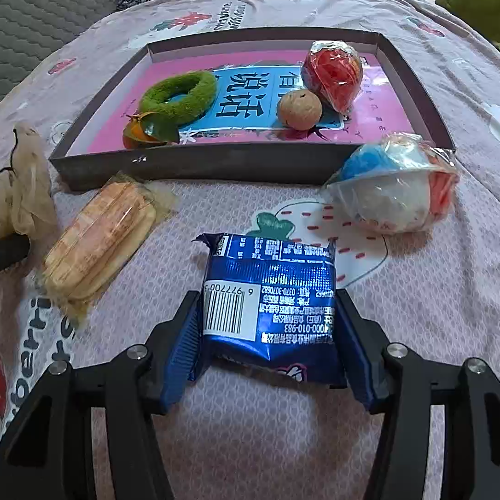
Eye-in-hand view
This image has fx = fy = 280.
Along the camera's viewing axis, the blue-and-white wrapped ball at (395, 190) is 11.3 cm out.
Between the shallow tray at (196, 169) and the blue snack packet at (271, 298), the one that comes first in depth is the blue snack packet.
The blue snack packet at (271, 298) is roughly 4.9 cm across.
